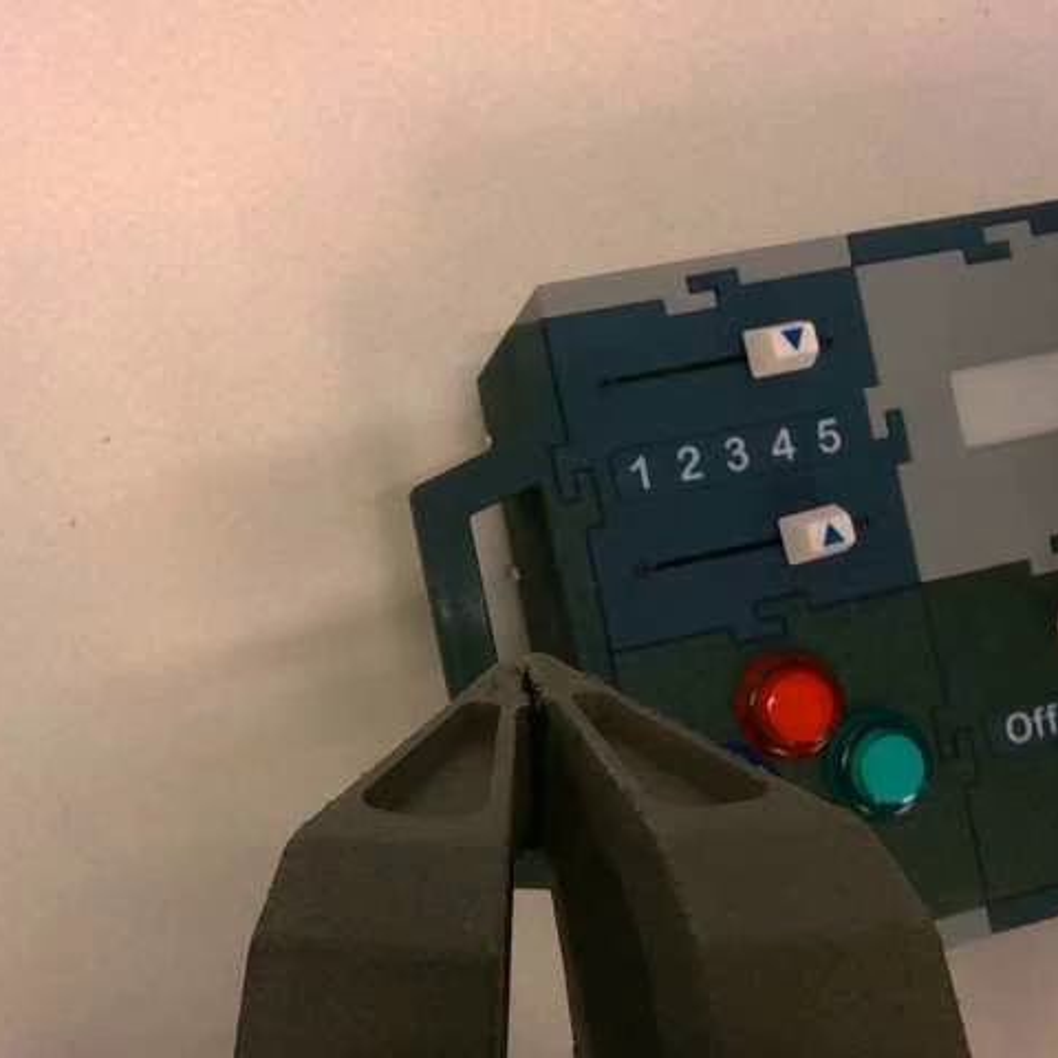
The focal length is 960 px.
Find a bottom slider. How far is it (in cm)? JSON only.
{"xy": [818, 536], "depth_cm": 27.5}
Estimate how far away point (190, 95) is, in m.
0.36
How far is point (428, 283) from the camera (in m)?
0.36
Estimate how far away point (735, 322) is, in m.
0.29
